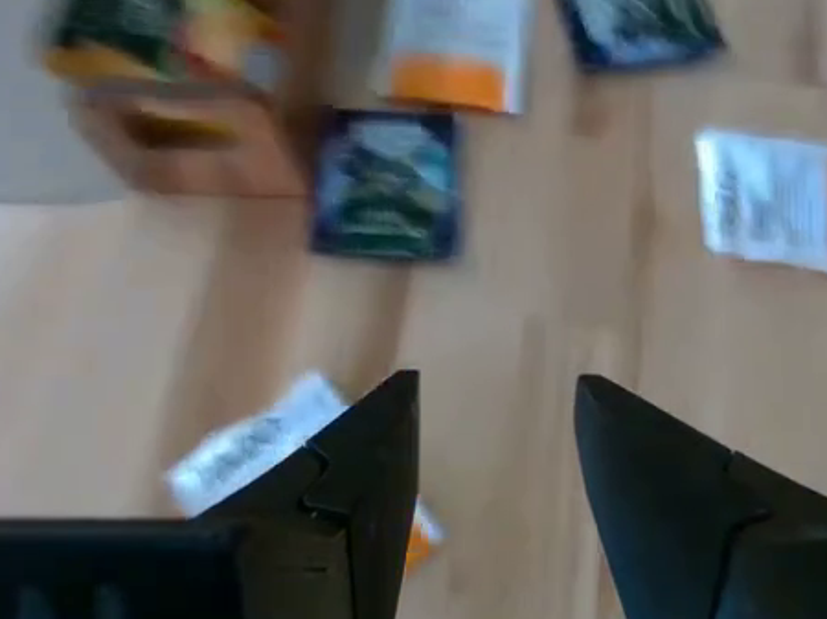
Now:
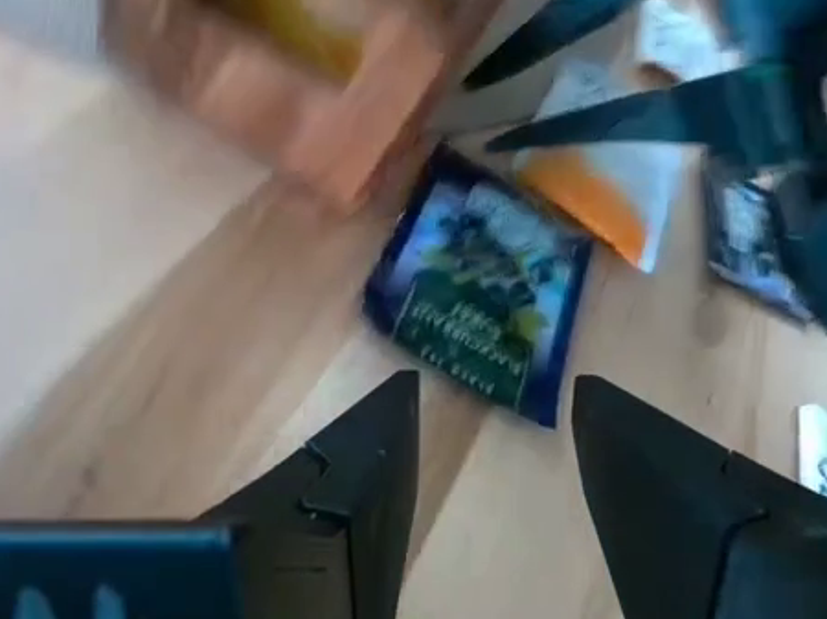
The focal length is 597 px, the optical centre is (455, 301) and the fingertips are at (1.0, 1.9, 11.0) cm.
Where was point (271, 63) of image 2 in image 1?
[200, 154]
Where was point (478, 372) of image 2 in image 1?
[397, 247]
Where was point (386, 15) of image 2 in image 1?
[227, 108]
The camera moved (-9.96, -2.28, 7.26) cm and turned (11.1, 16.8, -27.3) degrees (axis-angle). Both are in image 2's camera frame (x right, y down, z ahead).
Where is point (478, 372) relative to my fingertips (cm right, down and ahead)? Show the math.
Match in image 1: (397, 247)
Lens distortion: small
Corrected for the turn = (397, 247) rotated by (-11.1, -16.8, 27.3) degrees = (223, 294)
Shift in x = 223 - 478 = -255 px
Pixels from centre = 223 - 455 = -232 px
Depth = (focal length × move right - pixels from centre × move ahead) / shift = (597 × (-9.96) - (-232) × 7.26) / (-255) = (-5946.12 - (-1684.32)) / (-255) = -4261.8 / (-255) = 16.7 cm
Right of the camera = (x - centre x) × depth / focal length = (478 - 455) × 16.7 / 597 = 0.6 cm
Down from the camera = (y - centre y) × depth / focal length = (372 - 301) × 16.7 / 597 = 2.0 cm
From the fingertips = (right, down, depth) - fingertips = (0.6, 2.0, 16.7) - (1.0, 1.9, 11.0) = (-0.4, 0.1, 5.7) cm
Between the fingers? no
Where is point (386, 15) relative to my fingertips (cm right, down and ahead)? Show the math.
Match in image 1: (227, 108)
Lens distortion: small
Corrected for the turn = (227, 108) rotated by (-11.1, -16.8, 27.3) degrees = (129, 78)
Shift in x = 129 - 386 = -257 px
Pixels from centre = 129 - 455 = -326 px
Depth = (focal length × move right - pixels from centre × move ahead) / shift = (597 × (-9.96) - (-326) × 7.26) / (-257) = (-5946.12 - (-2366.76)) / (-257) = -3579.36 / (-257) = 13.9 cm
Right of the camera = (x - centre x) × depth / focal length = (386 - 455) × 13.9 / 597 = -1.6 cm
Down from the camera = (y - centre y) × depth / focal length = (15 - 301) × 13.9 / 597 = -6.7 cm
From the fingertips = (right, down, depth) - fingertips = (-1.6, -6.7, 13.9) - (1.0, 1.9, 11.0) = (-2.6, -8.6, 2.9) cm
Between the fingers? no
